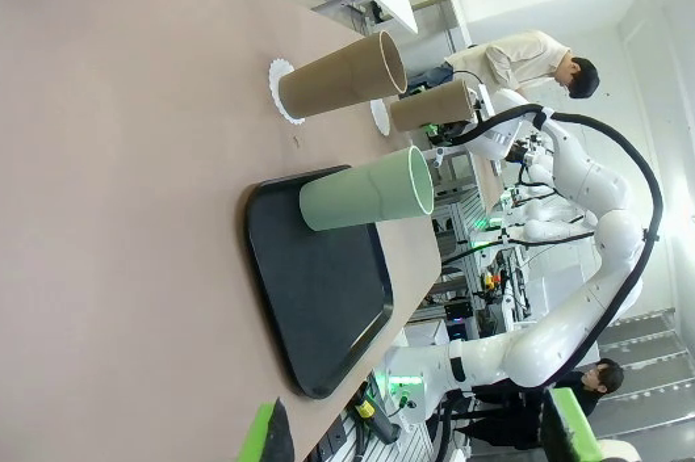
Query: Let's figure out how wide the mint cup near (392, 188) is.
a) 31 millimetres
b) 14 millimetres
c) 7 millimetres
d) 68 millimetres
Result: d) 68 millimetres
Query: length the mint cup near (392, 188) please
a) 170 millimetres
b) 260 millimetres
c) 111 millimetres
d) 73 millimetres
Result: a) 170 millimetres
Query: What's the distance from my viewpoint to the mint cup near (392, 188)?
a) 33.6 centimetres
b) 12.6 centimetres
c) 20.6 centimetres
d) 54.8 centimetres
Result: d) 54.8 centimetres
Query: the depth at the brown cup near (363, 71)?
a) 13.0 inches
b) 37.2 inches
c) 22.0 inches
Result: c) 22.0 inches
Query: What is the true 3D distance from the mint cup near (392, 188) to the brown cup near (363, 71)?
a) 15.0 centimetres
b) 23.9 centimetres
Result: a) 15.0 centimetres
